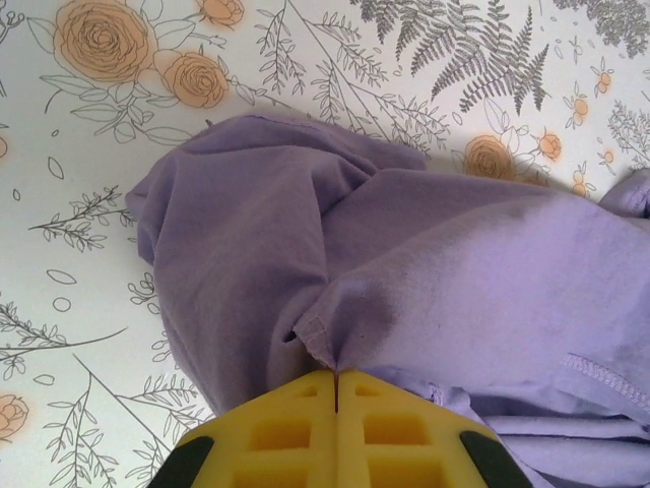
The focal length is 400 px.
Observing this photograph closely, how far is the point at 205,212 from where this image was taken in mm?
153

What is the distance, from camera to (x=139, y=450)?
0.17 metres

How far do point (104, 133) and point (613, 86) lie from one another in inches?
13.44

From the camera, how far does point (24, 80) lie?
16.2cm

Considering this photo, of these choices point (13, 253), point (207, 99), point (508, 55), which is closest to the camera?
point (13, 253)

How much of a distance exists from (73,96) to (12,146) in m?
0.03

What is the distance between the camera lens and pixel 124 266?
0.17 m

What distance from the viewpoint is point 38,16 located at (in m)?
0.17

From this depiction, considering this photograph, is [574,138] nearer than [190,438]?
No

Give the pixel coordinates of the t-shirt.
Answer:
(427, 275)

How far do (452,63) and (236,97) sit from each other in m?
0.14

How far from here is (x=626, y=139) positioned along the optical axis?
29.4cm

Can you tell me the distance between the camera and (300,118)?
202 mm

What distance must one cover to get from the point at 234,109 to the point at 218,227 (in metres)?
0.07

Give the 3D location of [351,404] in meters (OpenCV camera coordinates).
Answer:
(0.004, 0.030, 0.074)

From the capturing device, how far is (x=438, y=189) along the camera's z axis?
0.613ft

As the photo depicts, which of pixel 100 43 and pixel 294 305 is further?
pixel 100 43

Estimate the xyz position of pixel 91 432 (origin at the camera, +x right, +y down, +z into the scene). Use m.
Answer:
(-0.099, 0.078, 0.163)
